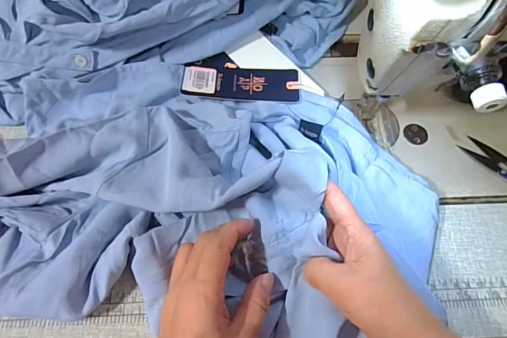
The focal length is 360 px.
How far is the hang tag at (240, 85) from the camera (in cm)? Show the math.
Opposite edges: (182, 81), (300, 87)
Actual span ~ 12.4 cm
Span in pixels = sqrt((300 - 182)**2 + (87 - 81)**2) = 118 px
Depth = focal length * actual span / span in pixels = 360 * 12.4 / 118 = 37.8 cm
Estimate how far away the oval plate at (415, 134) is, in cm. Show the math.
Opposite edges: (402, 134), (428, 134)
Actual span ~ 2.6 cm
Span in pixels = 428 - 402 = 26 px
Depth = focal length * actual span / span in pixels = 360 * 2.6 / 26 = 36.0 cm
